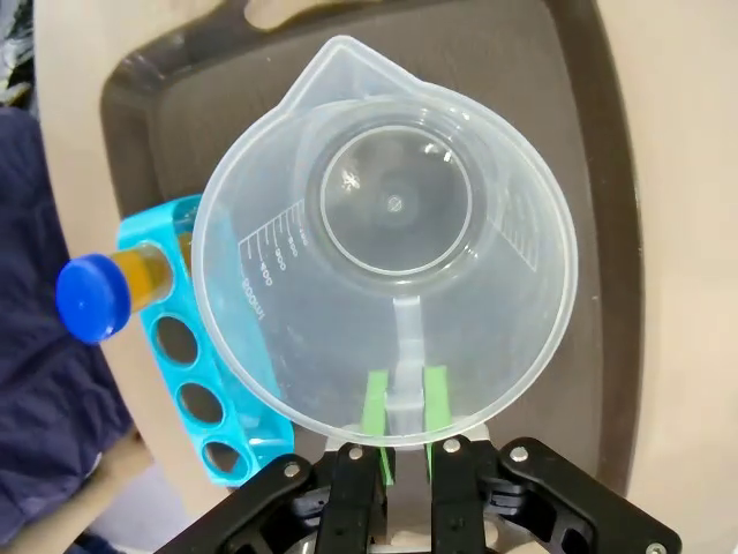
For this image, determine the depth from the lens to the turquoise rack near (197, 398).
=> 21.0cm
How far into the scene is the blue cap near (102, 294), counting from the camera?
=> 13.4cm
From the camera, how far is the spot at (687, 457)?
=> 26.1cm
